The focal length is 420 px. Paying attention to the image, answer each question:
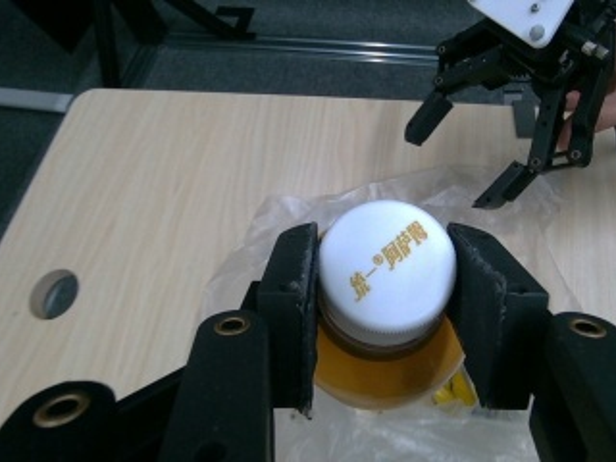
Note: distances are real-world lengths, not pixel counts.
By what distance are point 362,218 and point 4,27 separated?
2167 millimetres

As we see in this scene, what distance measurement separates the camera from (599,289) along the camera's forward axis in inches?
12.65

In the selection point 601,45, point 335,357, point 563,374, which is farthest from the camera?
point 601,45

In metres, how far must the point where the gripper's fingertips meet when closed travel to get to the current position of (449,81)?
0.218

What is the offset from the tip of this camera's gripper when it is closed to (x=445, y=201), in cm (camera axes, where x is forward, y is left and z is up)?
(24.1, -9.9, 3.3)

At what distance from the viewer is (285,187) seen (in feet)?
1.377

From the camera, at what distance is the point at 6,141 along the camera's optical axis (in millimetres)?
1487

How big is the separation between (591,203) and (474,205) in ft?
0.546

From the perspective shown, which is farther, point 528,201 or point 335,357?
point 528,201

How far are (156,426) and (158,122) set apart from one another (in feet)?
1.525

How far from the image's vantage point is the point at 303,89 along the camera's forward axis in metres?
1.329

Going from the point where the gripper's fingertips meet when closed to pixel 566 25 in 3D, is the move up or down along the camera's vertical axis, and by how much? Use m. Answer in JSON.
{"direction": "up", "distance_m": 0.116}

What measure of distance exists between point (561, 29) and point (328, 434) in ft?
1.015

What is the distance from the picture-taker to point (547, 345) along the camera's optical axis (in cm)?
6.8

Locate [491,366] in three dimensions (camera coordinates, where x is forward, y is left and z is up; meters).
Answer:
(0.075, -0.034, -0.025)

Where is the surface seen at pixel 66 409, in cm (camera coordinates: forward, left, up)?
(6.0, 3.3, -2.4)

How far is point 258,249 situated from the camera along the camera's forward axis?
15.08 inches

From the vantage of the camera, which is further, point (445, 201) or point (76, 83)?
point (76, 83)

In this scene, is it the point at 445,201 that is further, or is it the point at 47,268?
the point at 47,268

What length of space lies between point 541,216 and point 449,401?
0.179 meters

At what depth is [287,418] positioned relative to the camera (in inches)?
13.00

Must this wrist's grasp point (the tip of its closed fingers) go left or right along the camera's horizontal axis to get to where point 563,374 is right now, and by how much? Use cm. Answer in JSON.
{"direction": "right", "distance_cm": 1.9}

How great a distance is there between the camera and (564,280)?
0.330 m

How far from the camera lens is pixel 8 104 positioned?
152.5 cm

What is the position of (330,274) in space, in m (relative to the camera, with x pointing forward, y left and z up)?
(0.092, -0.005, -0.010)

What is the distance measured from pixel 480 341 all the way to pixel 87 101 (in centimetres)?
55.7

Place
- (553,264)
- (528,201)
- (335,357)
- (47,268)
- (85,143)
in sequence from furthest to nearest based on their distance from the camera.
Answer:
(85,143) → (47,268) → (528,201) → (553,264) → (335,357)
